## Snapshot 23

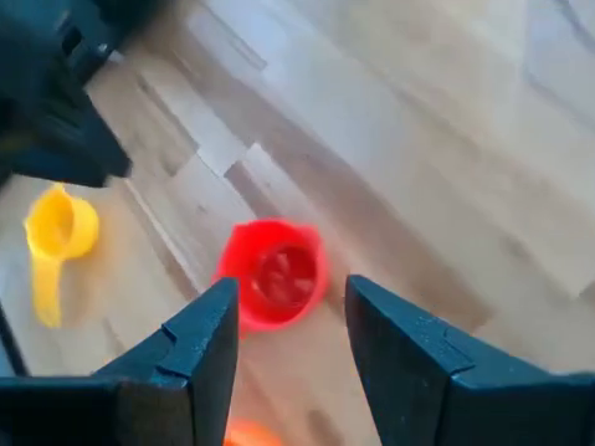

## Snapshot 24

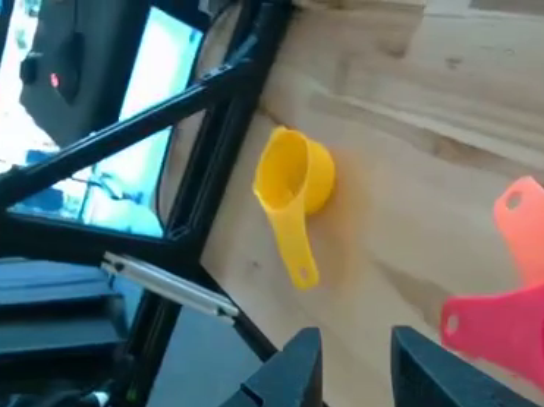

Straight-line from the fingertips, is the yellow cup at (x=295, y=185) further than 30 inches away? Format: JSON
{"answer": false}

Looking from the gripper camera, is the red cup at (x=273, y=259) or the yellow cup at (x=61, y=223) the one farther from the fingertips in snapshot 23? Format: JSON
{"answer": "yellow cup"}

